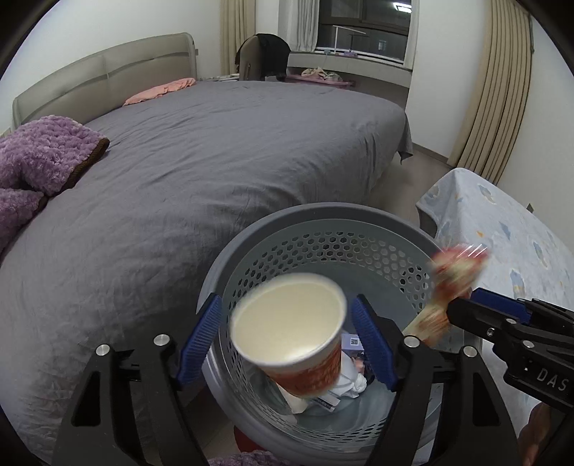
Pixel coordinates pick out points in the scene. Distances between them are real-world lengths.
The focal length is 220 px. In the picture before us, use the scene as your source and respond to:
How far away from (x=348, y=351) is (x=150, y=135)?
0.639 meters

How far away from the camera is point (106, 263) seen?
169 millimetres

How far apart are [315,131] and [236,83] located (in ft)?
4.035

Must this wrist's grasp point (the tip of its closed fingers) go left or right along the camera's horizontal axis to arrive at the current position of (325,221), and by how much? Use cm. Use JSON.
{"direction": "right", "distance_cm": 4.5}

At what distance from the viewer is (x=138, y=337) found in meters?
0.170

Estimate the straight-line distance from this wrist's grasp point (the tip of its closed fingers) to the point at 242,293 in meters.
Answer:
0.110

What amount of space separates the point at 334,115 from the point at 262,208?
43.2 centimetres

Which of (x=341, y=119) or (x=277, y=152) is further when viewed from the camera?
(x=341, y=119)

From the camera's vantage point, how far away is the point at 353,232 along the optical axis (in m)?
0.269

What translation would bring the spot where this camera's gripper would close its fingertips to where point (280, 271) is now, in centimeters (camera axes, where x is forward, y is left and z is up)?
(15.2, 1.0, -0.6)

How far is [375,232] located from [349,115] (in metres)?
0.463

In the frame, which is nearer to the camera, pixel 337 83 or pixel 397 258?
pixel 397 258

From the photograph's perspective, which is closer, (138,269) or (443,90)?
(138,269)

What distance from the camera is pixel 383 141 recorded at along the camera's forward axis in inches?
25.76

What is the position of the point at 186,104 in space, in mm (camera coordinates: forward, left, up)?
(696, 407, 547)

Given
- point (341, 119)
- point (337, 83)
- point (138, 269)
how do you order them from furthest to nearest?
point (337, 83) > point (341, 119) > point (138, 269)

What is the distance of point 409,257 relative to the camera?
0.242m

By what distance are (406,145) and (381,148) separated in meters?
0.525

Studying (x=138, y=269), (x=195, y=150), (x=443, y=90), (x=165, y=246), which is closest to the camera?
(x=138, y=269)

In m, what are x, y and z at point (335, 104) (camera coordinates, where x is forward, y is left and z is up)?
(0.663, -0.172, 0.484)

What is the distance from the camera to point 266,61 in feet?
4.748

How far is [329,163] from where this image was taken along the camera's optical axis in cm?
38.9

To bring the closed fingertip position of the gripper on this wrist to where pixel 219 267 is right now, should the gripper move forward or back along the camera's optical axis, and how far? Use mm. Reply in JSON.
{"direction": "forward", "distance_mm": 52}

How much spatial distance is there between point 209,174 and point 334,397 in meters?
0.372

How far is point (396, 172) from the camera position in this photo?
54.75 inches

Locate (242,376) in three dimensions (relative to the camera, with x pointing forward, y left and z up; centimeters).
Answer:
(18.2, 4.4, -13.3)

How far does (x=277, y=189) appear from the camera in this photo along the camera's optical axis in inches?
11.79
